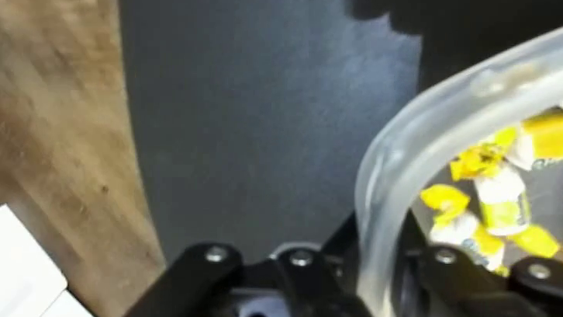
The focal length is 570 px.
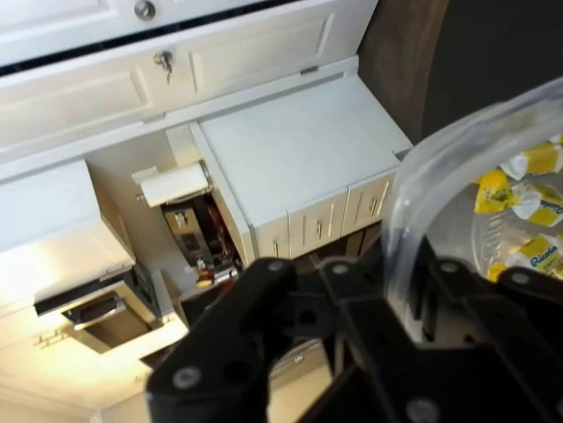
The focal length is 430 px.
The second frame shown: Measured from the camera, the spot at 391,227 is 5.5 inches away.
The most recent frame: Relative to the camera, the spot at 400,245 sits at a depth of 5.4 inches.
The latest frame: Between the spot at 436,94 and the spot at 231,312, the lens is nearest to the spot at 231,312.
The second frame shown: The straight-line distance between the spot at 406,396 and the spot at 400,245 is 2.9 inches.
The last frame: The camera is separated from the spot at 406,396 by 2.8 inches.
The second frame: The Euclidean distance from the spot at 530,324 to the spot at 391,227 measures 2.3 inches.
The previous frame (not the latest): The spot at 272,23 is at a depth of 9.3 inches.
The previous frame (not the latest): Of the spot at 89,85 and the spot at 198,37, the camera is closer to the spot at 198,37.
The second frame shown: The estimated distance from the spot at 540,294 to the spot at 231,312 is 3.1 inches.
